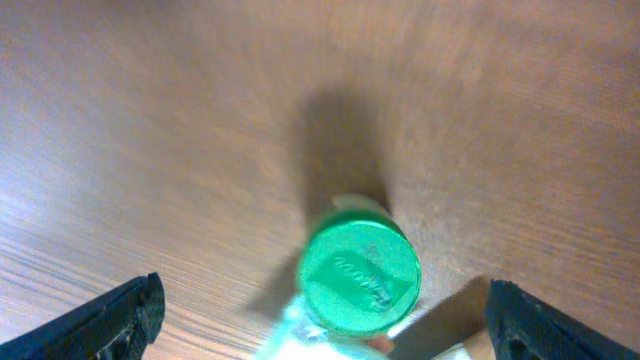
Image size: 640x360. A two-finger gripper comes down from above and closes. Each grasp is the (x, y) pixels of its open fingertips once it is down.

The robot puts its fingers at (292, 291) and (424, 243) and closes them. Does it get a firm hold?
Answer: Yes

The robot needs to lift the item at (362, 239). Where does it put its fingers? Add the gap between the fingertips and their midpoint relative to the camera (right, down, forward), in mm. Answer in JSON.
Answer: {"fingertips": [[286, 275], [424, 244]], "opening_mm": 86, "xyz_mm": [23, 49, 197]}

